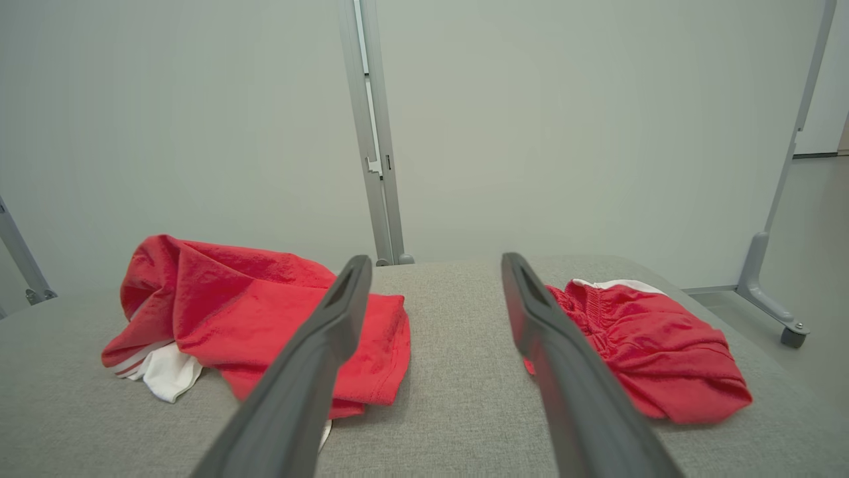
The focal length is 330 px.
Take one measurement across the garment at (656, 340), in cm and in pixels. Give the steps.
Actual size ~ 15.3 cm
Edges: (612, 281), (718, 422)
Size in the image = sqrt((718 - 612)**2 + (422 - 281)**2) = 176 px
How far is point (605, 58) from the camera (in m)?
0.698
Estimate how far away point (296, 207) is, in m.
0.815
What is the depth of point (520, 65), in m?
0.707
